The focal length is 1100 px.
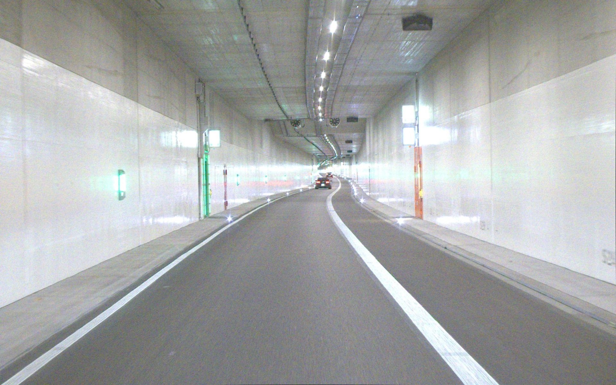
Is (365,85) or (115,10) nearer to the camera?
(115,10)

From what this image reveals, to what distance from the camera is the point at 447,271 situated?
1876 cm

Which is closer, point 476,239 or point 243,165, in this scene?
point 476,239

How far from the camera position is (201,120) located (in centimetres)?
3508

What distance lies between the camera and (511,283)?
16.8m

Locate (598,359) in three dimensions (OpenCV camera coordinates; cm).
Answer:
(259, 150, 971)

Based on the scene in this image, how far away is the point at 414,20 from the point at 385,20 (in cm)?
63

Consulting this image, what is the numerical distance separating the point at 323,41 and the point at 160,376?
18387 millimetres

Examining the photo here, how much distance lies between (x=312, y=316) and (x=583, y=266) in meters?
5.66

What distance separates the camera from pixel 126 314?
12588mm

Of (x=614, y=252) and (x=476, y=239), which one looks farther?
(x=476, y=239)

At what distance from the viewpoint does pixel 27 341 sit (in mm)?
10078

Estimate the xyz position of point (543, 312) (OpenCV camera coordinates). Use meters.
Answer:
(2.83, 1.46, 13.13)

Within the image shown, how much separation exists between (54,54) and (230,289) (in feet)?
13.2

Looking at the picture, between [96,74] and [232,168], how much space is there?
2993 cm

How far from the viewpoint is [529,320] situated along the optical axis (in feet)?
40.5

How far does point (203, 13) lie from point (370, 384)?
1542 cm

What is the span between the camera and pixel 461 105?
2935 centimetres

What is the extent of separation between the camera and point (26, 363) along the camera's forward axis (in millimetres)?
9153

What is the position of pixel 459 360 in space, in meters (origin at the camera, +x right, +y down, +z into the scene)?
(1.33, 1.47, 9.51)

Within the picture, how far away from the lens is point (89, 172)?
55.6 feet

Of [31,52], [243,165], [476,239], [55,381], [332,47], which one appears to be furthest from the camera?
[243,165]

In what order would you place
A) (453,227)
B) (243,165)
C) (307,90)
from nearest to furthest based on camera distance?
(453,227) < (307,90) < (243,165)
